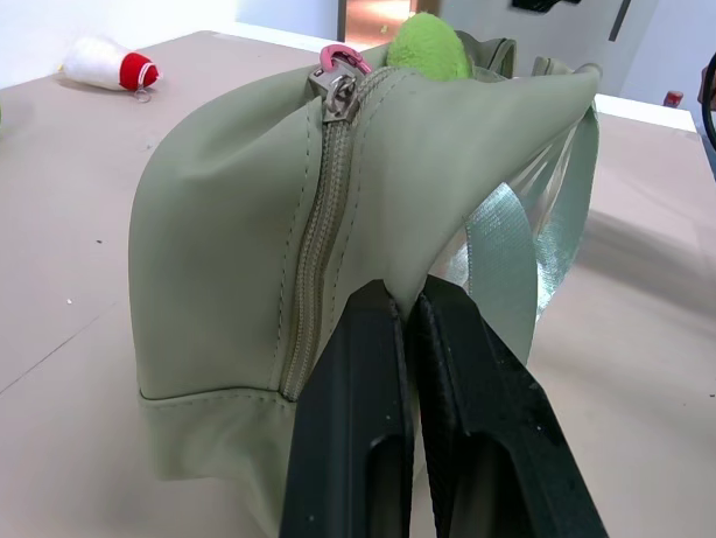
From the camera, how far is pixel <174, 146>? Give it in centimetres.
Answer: 11.5
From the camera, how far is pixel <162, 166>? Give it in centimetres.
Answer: 11.3
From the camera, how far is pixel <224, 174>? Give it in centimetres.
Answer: 10.5
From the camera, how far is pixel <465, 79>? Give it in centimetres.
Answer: 10.9
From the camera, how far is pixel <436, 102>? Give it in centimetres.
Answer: 10.0
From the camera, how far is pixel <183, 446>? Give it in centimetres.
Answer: 14.0
